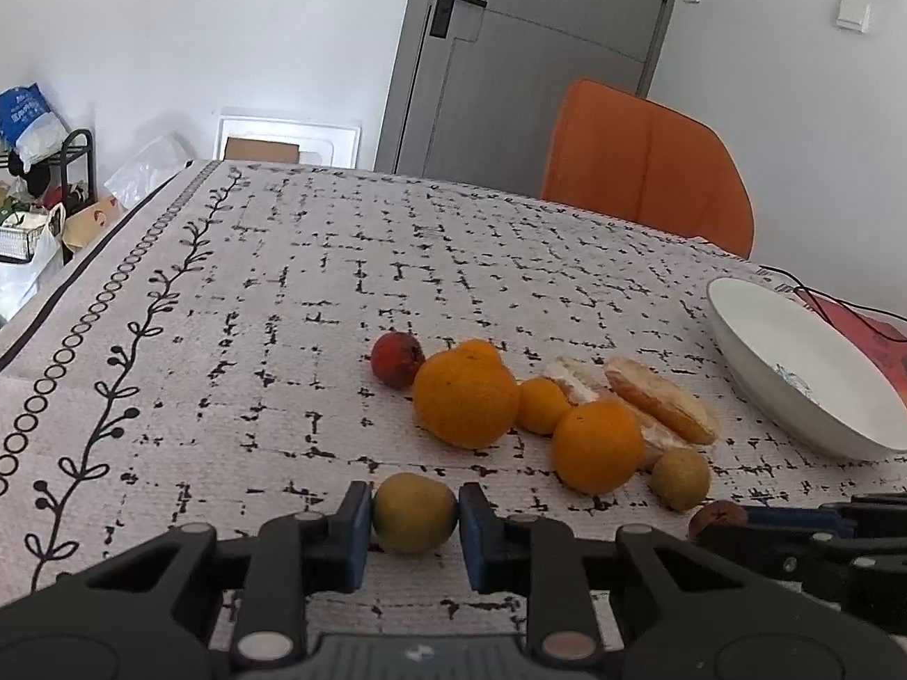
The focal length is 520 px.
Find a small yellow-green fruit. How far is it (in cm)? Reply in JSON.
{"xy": [413, 505], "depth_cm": 14.2}
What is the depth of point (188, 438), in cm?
17.8
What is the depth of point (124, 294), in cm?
24.1
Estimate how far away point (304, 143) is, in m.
1.524
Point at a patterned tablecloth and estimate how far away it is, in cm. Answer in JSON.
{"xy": [283, 296], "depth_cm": 26.6}
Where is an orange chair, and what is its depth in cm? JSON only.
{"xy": [645, 164], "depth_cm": 79.9}
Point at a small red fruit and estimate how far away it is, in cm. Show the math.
Position in the image: (395, 358)
Opposite edges: (382, 383), (409, 332)
Size in the image = √((409 − 382)² + (383 − 332)²) = 58 px
Physical size ≈ 2.5 cm
Depth = focal length × physical size / size in the image = 520 × 2.5 / 58 = 22.4 cm
